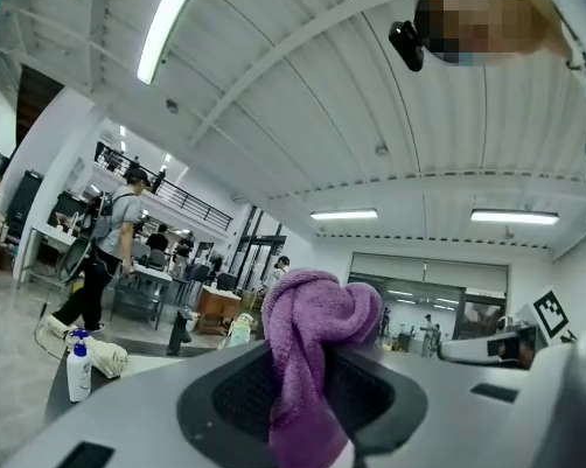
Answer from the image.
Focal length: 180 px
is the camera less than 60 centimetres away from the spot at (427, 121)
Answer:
No.
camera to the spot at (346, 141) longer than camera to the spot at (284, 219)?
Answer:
No.
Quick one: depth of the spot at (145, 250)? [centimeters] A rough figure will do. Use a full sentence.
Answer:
Relative to the camera, the spot at (145, 250) sits at a depth of 243 centimetres.
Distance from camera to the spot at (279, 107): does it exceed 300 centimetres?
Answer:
No.
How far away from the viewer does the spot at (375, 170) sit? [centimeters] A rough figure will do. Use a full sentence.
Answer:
The z-distance from the camera to the spot at (375, 170) is 216 centimetres.
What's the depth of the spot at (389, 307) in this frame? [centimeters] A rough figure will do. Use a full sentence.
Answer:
The distance between the camera and the spot at (389, 307) comes out to 347 centimetres.
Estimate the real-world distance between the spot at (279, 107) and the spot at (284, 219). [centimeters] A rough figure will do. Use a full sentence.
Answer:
Taking depth into account, the spot at (279, 107) and the spot at (284, 219) are 265 centimetres apart.
